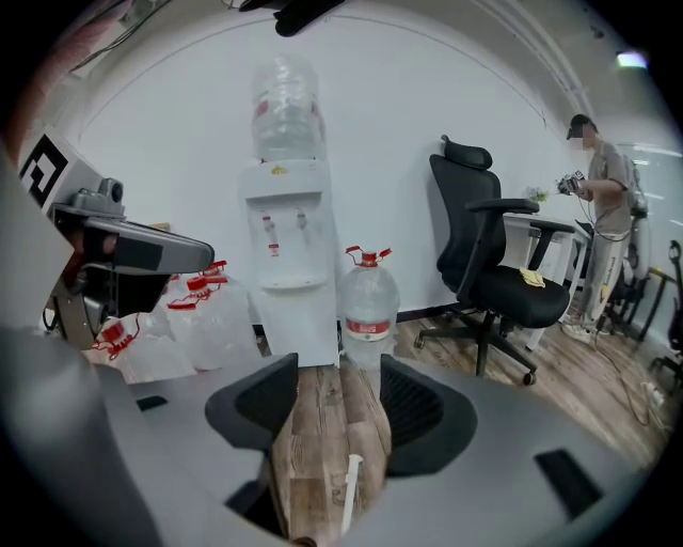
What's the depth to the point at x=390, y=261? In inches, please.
33.3 inches

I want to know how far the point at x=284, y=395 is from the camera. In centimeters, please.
7.7 centimeters

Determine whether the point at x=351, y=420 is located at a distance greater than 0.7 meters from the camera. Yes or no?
no

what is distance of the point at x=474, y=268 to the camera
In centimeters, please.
45.2 centimeters

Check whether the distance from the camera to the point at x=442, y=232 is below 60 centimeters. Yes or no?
no

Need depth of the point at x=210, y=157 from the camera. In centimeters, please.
53.9 centimeters

